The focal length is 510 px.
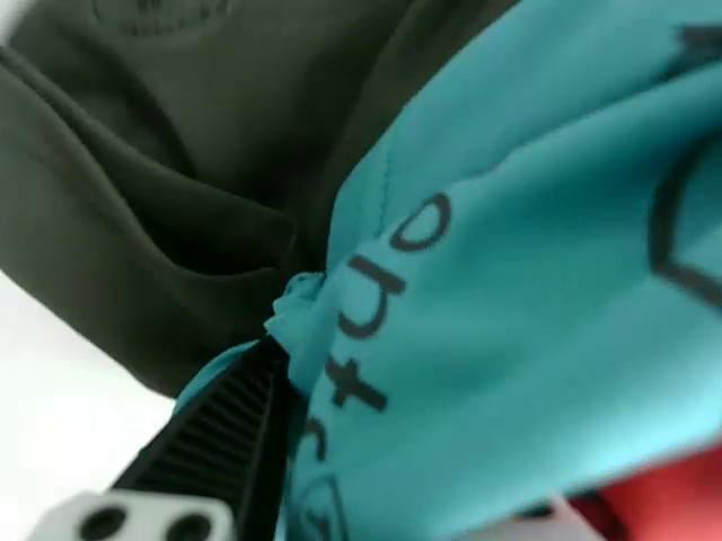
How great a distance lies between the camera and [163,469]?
0.084 metres

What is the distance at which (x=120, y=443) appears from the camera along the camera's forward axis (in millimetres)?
218

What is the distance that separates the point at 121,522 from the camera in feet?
0.234

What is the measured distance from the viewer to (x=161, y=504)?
0.238 feet

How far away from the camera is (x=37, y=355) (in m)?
0.196

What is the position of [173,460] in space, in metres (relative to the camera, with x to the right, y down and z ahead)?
(-0.029, 0.033, 0.086)

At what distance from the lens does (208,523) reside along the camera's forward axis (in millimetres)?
71

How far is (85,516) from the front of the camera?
0.229 feet

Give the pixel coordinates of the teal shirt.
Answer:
(542,283)

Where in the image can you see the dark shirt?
[170,148]

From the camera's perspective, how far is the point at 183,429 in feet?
0.300

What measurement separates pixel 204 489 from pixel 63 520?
2.0 centimetres

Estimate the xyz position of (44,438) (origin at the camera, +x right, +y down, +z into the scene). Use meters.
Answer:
(-0.127, 0.073, 0.215)
